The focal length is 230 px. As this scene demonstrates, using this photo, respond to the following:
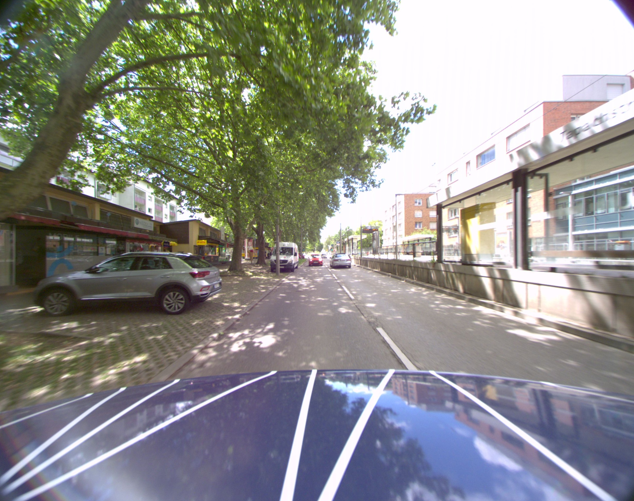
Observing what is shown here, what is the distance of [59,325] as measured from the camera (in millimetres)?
5134

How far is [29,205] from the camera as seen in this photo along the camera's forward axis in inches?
160

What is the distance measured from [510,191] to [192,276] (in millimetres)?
9084

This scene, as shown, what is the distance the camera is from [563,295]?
432 centimetres

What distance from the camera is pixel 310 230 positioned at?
52.2 m

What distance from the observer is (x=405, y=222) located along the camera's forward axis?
54.3 m

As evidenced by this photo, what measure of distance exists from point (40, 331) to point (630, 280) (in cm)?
1078

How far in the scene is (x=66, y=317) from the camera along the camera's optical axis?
5.29m

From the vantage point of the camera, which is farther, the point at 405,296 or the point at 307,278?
the point at 307,278

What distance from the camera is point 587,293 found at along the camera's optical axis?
397cm

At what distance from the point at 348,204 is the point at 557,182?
10.7 m

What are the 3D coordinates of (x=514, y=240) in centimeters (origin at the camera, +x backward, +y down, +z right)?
(-554, -23, 474)

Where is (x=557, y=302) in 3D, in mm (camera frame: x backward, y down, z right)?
(-4447, 1012, 4652)

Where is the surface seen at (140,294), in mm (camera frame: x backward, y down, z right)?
(-5470, 1069, -4272)

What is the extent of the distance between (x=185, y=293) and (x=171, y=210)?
70.8m

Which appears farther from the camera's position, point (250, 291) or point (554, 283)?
point (250, 291)

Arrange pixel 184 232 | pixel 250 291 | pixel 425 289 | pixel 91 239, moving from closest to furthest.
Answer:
pixel 425 289, pixel 250 291, pixel 91 239, pixel 184 232

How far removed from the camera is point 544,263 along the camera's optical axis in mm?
4967

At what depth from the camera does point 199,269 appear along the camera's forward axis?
264 inches

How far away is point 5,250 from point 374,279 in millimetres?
14704

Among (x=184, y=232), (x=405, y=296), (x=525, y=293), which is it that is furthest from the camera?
(x=184, y=232)

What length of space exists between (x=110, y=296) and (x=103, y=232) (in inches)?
205

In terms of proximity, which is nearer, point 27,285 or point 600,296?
point 600,296
